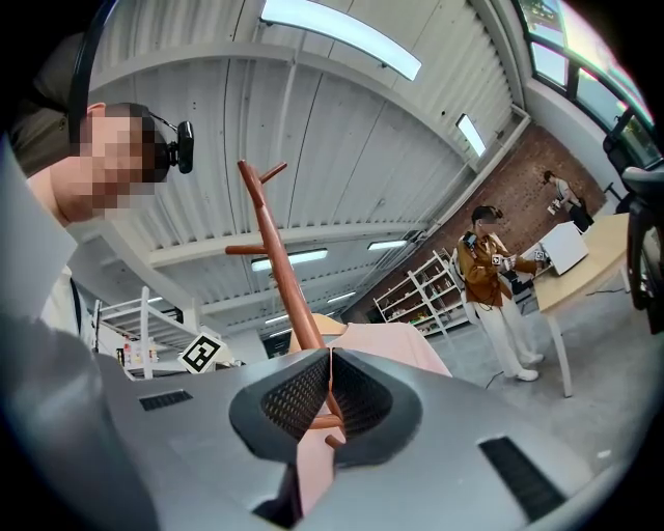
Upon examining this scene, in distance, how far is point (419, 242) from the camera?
427.8cm

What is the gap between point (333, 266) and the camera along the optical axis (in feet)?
13.64

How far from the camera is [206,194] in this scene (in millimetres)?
1311

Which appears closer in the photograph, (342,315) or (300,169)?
(300,169)

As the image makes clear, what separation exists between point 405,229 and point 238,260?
12.018 feet

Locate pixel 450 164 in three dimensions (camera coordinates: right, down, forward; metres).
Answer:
(2.387, -2.086, 2.330)

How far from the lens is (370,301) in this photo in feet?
19.35

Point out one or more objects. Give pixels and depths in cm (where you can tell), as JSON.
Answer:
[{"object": "person", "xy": [496, 279]}, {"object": "rack", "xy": [274, 249], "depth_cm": 24.9}]

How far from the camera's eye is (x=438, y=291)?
3799 mm

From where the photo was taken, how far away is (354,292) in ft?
18.39

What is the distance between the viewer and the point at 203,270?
2163 mm

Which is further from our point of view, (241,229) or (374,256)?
(374,256)

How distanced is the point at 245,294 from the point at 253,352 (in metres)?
2.52

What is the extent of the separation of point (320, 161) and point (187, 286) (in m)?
3.02

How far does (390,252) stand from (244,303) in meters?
4.16

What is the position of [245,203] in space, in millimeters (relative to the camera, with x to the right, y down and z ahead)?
(-1010, -765, 1634)

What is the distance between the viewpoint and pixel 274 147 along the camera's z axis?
1.25 m

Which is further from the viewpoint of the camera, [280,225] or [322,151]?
[280,225]
